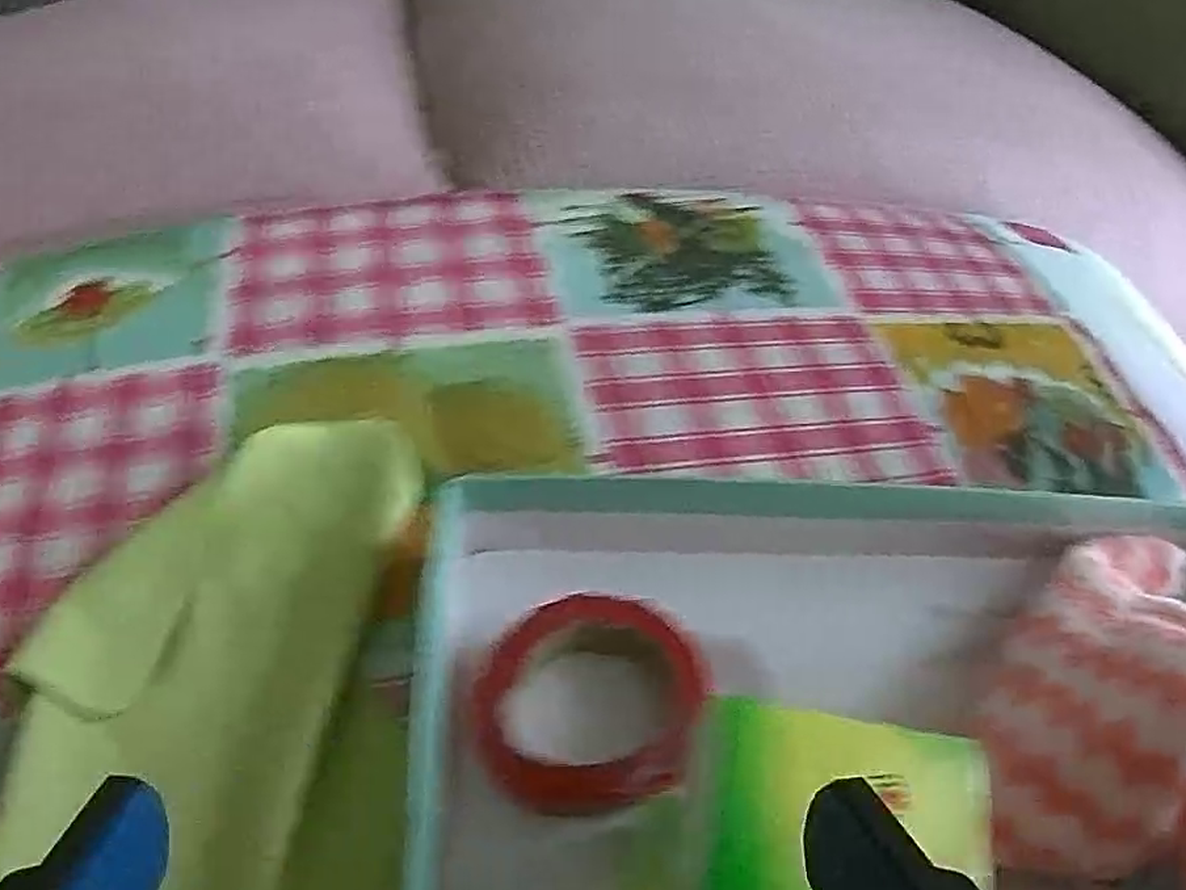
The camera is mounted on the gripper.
Q: Rotating the image by a half turn, which half holds the lime cloth near (196, 663), left or right?
A: Right.
Q: Would the lime cloth near (196, 663) be in the half of this photo touching the neighbouring image if the neighbour went on the left?
A: Yes.
